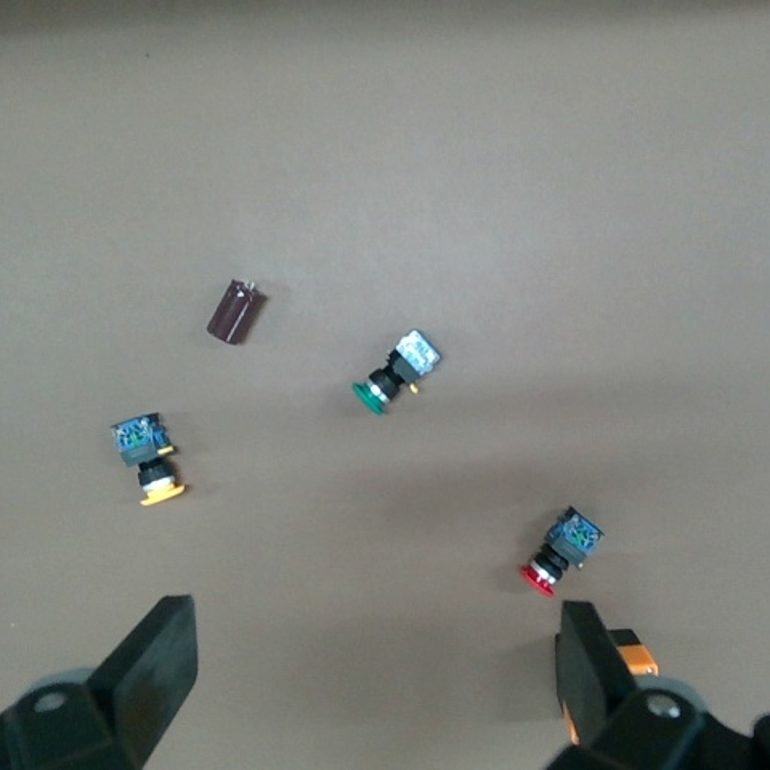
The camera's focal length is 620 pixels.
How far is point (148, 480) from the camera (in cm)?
55.0
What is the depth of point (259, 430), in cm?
57.5
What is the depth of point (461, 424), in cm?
57.2
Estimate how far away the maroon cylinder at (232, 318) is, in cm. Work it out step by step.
Real size ≈ 5.6 cm
Edge pixels: (221, 340), (251, 284)
Size in pixels = √((251 - 221)² + (340 - 284)²) = 64 px
Depth = focal length · real size / size in pixels = 620 · 5.6 / 64 = 54.2 cm
